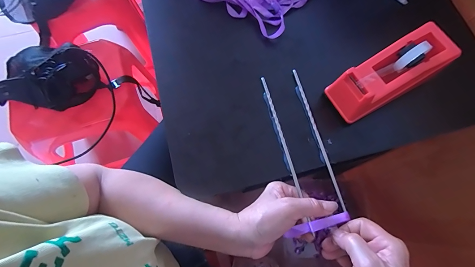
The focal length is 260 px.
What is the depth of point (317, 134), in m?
0.360
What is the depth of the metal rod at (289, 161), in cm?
35.7
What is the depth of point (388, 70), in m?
0.317
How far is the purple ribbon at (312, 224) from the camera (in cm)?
32.4
